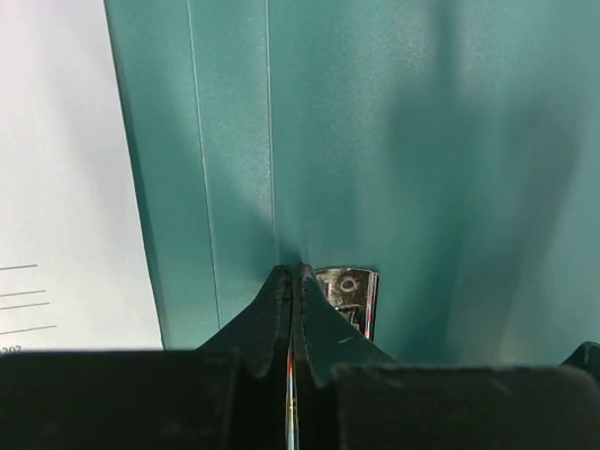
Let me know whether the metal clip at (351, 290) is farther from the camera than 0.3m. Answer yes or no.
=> no
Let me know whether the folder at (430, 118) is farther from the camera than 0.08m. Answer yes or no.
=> yes
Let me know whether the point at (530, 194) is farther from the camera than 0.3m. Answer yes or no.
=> no
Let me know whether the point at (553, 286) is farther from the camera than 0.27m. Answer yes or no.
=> no
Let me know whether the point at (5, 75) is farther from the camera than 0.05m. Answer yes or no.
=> yes
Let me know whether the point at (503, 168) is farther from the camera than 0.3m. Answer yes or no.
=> no
